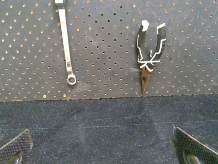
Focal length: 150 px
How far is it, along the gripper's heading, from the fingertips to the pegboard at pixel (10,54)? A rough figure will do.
0.24 metres
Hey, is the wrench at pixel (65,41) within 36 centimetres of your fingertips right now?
yes
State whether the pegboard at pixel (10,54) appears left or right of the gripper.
left
